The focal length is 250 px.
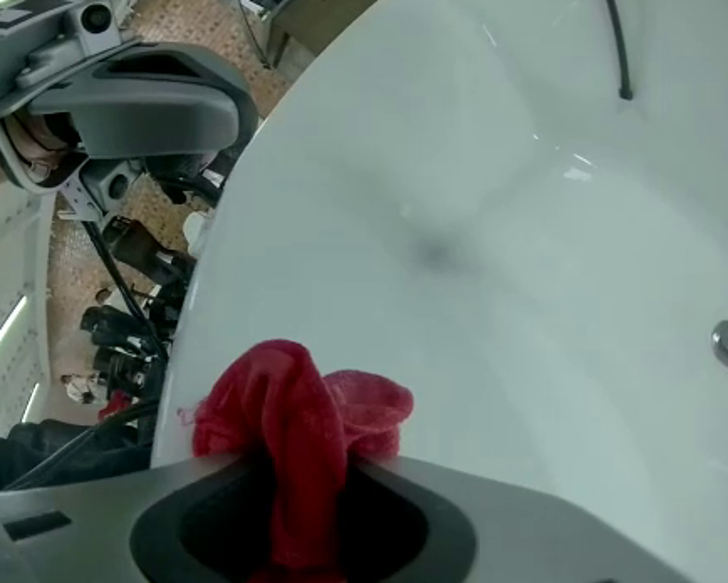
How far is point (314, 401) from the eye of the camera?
8.0 cm

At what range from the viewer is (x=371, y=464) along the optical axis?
0.248ft

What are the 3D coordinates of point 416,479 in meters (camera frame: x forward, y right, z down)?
(0.067, 0.018, 0.057)

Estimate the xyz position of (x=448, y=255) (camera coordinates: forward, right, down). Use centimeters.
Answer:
(54.3, 18.1, -7.7)

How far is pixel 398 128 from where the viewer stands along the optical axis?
1.693ft

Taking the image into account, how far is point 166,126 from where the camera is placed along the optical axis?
0.068 m

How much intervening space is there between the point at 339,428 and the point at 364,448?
0.71 inches

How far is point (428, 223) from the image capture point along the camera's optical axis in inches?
22.29

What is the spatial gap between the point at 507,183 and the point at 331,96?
419mm

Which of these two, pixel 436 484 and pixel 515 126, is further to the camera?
pixel 515 126

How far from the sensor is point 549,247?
0.450 meters

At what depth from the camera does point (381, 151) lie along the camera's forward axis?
53.3cm

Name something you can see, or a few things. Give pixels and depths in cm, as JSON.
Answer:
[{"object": "cloth", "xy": [296, 412], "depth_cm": 7.8}]

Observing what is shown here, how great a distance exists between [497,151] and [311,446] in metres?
0.667

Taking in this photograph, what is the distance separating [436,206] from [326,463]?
0.580m

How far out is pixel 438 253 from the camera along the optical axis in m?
0.545

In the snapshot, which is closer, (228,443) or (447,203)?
(228,443)
